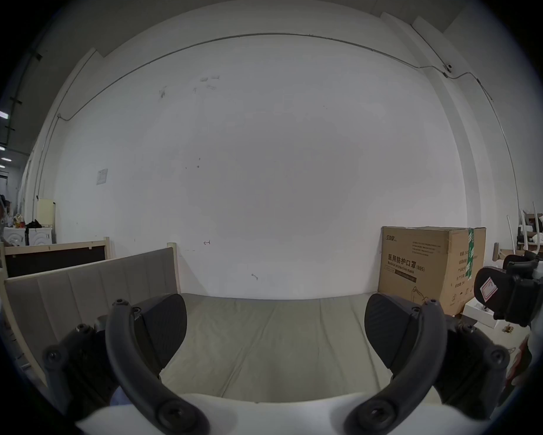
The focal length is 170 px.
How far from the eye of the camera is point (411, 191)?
104.4 centimetres

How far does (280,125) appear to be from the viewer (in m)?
1.11

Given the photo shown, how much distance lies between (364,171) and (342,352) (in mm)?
1125

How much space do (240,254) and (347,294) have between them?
2.693 ft

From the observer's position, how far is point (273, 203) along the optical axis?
109.7 centimetres

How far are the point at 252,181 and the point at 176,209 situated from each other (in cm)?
60.1

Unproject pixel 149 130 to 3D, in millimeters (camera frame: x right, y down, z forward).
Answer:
(-1124, -796, 1144)

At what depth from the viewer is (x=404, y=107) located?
40.60 inches

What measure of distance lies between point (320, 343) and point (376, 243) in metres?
0.82

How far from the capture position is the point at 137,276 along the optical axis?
2.186 feet

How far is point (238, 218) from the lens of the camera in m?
1.10

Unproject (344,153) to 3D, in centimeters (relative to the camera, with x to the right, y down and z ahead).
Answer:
(52.3, -46.8, 108.3)

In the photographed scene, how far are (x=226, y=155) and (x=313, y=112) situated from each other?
73.8 centimetres

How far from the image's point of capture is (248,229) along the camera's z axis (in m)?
1.10

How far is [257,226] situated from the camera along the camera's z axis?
1.10 m

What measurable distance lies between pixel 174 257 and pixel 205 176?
63.1 centimetres

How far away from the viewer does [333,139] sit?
1089mm

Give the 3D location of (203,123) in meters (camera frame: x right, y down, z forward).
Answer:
(-0.543, -0.745, 1.134)
